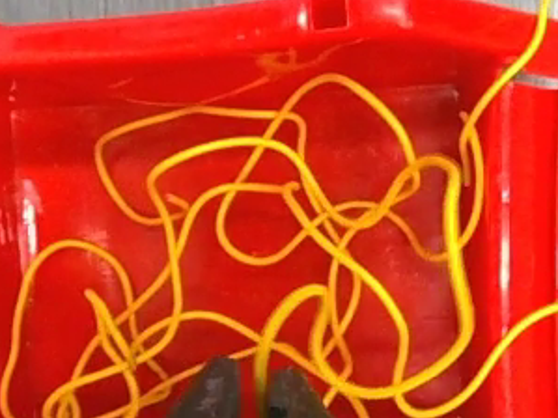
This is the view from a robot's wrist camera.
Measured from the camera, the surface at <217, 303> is 9.9 in away.
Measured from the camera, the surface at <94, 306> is 10.2 in away.
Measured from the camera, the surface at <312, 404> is 4.5 in away.
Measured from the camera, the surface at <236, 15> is 6.9 in away.
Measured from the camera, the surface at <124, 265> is 10.1 in away.
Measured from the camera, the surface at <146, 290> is 10.1 in away.
